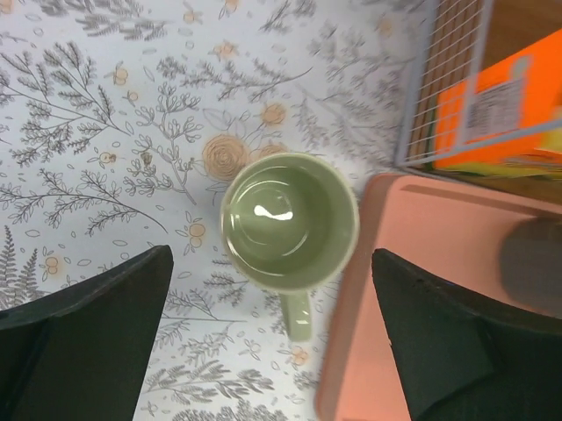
- Is the robot hand farther left than the green mug at <290, 215>?
- Yes
- Seen from the wrist camera, is moving the pink tray at <445, 227> toward the green mug at <290, 215> a move to the right or to the left?
- Left
